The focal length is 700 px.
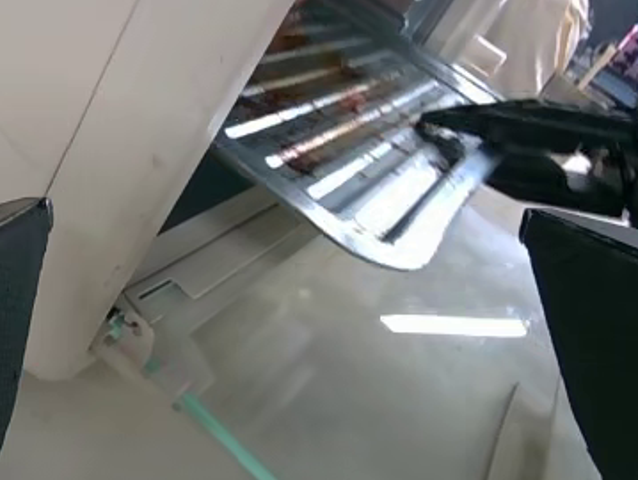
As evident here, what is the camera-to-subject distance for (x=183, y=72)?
0.123 meters

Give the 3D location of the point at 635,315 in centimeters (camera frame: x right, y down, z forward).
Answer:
(3.5, 0.8, 8.2)

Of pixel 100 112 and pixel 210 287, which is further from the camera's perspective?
pixel 210 287

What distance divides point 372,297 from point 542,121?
0.323 ft

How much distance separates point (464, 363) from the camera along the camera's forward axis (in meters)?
0.303

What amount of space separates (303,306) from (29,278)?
7.39 inches

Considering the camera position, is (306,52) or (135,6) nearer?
(135,6)

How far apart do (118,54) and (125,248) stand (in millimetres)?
40

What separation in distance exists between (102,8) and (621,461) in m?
0.108

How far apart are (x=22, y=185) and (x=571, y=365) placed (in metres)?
0.109

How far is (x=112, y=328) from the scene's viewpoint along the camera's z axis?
16.1 centimetres

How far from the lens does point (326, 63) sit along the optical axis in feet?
0.945

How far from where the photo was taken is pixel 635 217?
0.895 feet

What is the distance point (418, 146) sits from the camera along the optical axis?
0.255 metres

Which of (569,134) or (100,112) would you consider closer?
(100,112)

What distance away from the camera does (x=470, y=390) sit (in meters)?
0.291

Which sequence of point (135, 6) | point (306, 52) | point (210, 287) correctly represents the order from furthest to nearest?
point (306, 52) > point (210, 287) > point (135, 6)

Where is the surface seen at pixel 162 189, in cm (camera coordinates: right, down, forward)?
(-3.0, -1.0, 13.4)

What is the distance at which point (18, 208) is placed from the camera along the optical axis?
92mm

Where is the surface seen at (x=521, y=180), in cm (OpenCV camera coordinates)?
(8.3, -2.5, 29.9)

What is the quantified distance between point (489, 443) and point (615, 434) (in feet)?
0.639

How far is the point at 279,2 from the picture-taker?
0.117 metres

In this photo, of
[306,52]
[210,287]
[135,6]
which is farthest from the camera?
[306,52]
